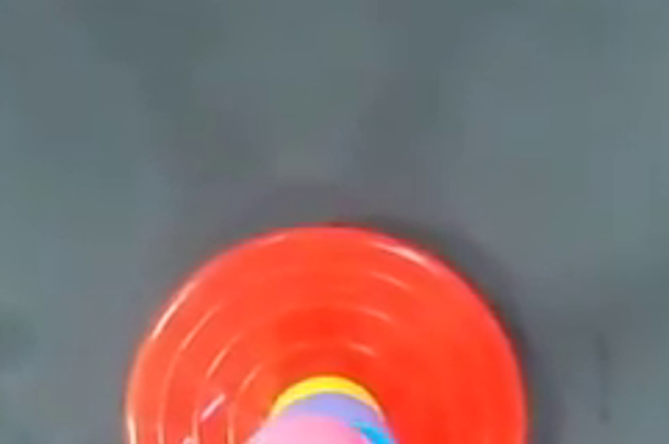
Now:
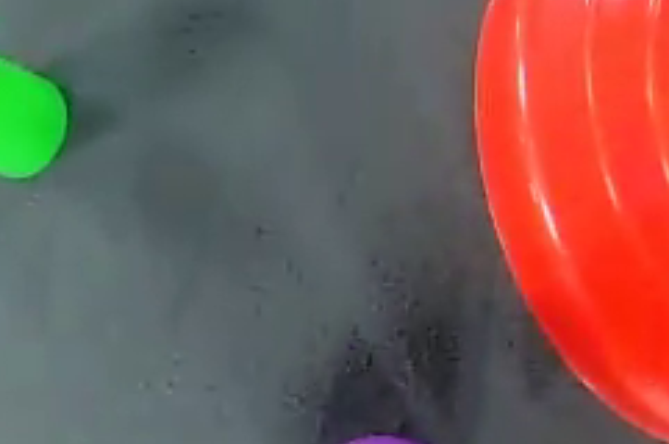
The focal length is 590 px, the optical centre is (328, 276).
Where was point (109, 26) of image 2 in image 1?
out of view
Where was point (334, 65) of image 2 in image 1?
[74, 378]
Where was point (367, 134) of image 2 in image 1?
[87, 417]
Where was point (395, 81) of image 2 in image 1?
[101, 392]
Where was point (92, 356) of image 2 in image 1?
out of view
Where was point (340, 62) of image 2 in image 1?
[77, 377]
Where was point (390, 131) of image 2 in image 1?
[97, 417]
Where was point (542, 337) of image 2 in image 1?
out of view
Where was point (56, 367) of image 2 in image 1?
out of view
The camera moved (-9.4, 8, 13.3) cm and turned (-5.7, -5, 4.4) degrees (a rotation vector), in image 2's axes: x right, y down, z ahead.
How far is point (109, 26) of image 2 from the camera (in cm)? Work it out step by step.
In image 1: out of view, so can't triangulate
Depth by eye ≈ 13.8 cm
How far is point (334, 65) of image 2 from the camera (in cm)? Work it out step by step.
In image 1: (74, 378)
Lens distortion: too large to triangulate
Depth by eye ≈ 13.3 cm
